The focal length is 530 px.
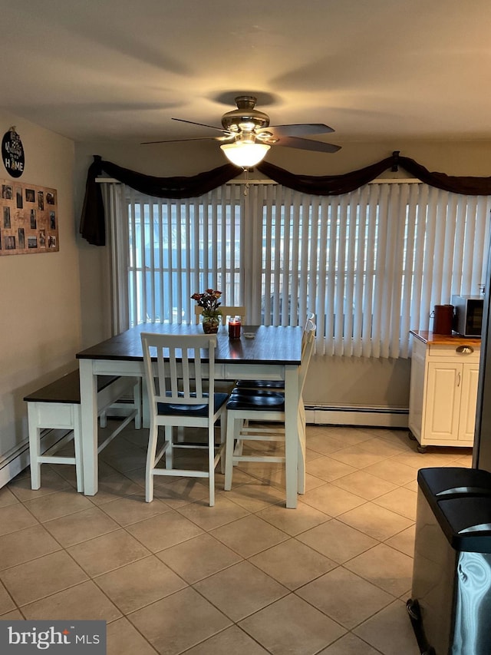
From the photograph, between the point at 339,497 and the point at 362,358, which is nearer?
the point at 339,497

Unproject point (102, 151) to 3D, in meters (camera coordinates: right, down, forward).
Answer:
(-1.21, -1.49, 4.46)

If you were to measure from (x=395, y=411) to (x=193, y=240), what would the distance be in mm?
2269

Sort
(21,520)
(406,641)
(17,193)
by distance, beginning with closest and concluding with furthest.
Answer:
1. (406,641)
2. (21,520)
3. (17,193)

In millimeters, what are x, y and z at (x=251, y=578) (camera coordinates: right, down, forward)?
(27, 1177, 2475)

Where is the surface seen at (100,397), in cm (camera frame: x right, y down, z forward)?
(-95, 46, 346)

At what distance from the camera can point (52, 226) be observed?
4082 mm

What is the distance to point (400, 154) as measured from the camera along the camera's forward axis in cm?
428

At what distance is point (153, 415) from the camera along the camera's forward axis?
3.16m

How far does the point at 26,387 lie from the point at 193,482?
135cm

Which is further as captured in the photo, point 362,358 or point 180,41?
point 362,358

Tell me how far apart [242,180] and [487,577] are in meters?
3.46

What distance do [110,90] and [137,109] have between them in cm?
42

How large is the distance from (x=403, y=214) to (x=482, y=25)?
2.36m

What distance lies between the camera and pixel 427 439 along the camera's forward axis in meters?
3.99

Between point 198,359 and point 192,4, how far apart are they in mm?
1745

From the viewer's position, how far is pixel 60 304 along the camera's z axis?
429 centimetres

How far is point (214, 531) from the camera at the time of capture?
2.88 m

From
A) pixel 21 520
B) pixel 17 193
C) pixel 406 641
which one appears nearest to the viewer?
pixel 406 641

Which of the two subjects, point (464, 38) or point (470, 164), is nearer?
point (464, 38)

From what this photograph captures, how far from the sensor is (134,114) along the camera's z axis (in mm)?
3459

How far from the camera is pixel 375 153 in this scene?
170 inches

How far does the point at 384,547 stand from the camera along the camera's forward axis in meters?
2.76
